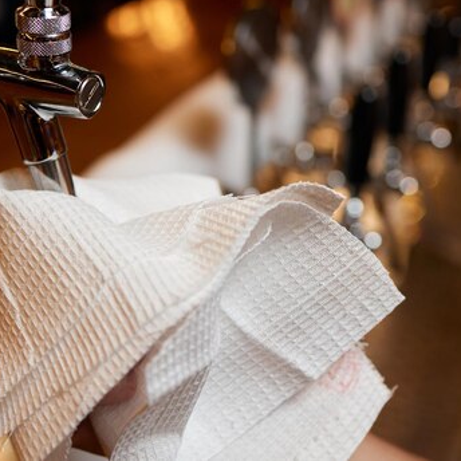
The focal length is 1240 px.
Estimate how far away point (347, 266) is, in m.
0.718
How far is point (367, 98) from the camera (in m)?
1.078
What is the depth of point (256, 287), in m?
0.725
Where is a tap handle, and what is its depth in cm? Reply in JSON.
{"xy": [252, 50], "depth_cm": 104.5}
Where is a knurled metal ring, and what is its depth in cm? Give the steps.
Pixel: (43, 47)
Opposite edges: (16, 46), (71, 47)
Apparent size = sqrt((71 - 16)^2 + (47 - 46)^2) = 55 px
Actual size ≈ 3.0 cm
Distance = focal length * actual size / apparent size = 1240 * 3.0 / 55 = 67.6 cm
